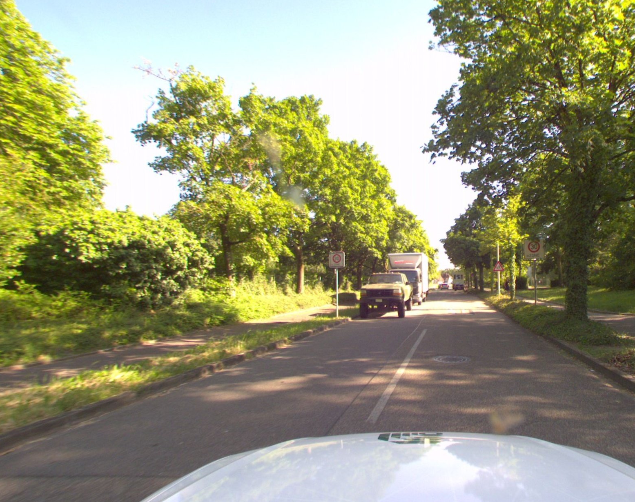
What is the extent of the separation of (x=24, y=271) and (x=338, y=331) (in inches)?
386

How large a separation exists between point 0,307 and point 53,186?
1131cm

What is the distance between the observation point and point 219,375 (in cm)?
735

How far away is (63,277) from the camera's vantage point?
13882 mm

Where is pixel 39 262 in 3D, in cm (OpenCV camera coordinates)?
(-758, 38, 1335)

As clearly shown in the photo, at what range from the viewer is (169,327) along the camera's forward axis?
1312 centimetres

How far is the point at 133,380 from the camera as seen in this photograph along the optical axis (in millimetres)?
6805

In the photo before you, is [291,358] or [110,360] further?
[110,360]

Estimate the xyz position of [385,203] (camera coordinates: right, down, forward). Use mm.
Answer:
(4237, -2773, 23455)

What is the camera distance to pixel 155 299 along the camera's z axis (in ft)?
48.4

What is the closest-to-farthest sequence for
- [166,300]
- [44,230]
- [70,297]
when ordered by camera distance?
[70,297] < [44,230] < [166,300]

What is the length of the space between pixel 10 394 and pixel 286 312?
14.4 m

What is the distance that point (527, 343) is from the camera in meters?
8.89

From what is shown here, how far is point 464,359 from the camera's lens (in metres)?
7.27

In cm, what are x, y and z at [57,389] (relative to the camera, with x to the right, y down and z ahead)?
(-371, 205, 676)

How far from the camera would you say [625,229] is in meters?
12.6

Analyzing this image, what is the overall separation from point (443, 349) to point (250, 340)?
465 cm

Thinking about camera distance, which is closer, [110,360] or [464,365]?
[464,365]

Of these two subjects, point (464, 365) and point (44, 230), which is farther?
point (44, 230)

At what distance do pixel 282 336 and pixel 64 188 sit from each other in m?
17.6

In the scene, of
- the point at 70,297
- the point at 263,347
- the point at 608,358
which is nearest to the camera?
the point at 608,358

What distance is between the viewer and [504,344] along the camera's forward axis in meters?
8.79

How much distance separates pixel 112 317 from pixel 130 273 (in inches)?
67.4
